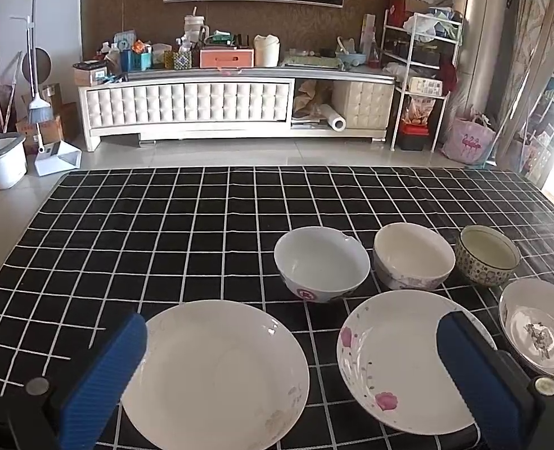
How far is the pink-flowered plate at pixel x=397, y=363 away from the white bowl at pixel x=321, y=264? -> 0.160 m
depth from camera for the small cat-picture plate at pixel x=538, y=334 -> 0.355 m
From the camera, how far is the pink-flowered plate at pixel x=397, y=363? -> 0.339 m
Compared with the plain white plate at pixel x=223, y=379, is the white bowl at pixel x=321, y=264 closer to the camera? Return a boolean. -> False
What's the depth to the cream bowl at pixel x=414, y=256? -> 0.455 m
